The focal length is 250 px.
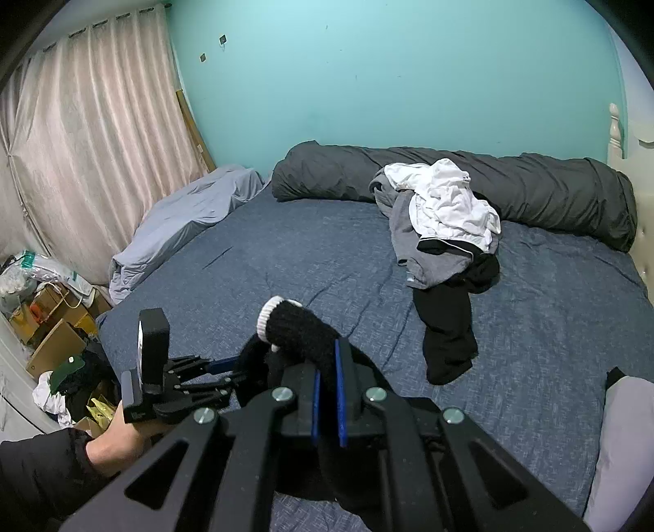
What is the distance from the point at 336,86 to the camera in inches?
40.61

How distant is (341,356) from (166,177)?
2.125 m

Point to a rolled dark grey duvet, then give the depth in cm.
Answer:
[475,180], 78.8 cm

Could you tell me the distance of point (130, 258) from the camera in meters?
0.948

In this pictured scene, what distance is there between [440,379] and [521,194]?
74.1 centimetres

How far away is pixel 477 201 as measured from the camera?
2.233 ft

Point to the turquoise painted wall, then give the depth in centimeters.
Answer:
(388, 70), 85.0 centimeters

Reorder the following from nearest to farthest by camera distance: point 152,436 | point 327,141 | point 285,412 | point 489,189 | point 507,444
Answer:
point 285,412 → point 152,436 → point 507,444 → point 489,189 → point 327,141

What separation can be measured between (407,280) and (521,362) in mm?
367

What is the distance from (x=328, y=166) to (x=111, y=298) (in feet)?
4.090

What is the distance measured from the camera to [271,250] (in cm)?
94.4

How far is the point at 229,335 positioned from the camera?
64.7 cm

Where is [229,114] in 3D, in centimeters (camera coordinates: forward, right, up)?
(145.9, -71.3, 123.0)

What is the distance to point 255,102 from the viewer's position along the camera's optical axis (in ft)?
4.293

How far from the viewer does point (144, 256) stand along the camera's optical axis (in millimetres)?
982

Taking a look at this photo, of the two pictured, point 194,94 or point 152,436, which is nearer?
point 152,436

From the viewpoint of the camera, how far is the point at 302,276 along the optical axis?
781mm

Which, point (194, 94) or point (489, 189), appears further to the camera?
point (194, 94)

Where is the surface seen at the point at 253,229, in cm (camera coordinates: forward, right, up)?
(112.1, -34.1, 23.9)
